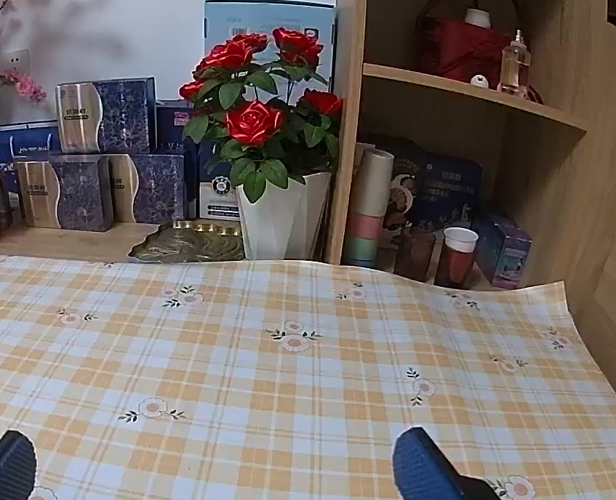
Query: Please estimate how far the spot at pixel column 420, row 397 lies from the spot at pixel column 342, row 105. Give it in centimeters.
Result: 46.1 centimeters
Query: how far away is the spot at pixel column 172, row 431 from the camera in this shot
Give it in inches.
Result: 16.0 inches
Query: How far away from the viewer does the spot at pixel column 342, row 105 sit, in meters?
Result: 0.708 meters
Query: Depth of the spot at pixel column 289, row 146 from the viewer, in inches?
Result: 27.1 inches
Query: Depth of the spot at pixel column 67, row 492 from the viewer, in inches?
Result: 12.3 inches
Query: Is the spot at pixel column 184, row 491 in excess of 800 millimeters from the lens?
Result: Nope
